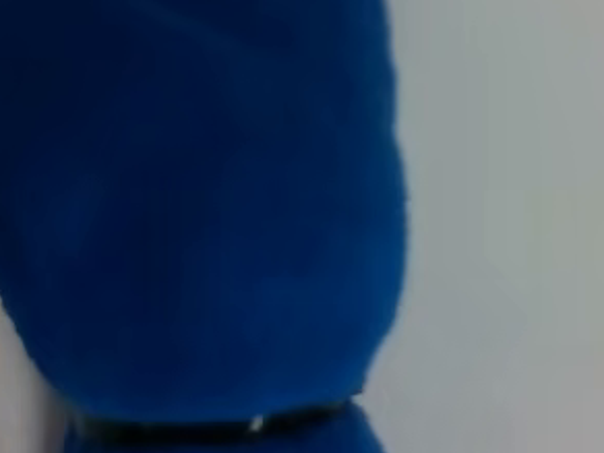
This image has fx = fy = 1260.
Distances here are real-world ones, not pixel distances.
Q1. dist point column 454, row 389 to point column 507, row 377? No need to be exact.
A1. 1 cm

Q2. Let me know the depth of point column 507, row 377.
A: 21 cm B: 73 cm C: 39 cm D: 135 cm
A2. A

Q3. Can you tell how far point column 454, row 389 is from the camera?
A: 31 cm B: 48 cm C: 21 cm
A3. C

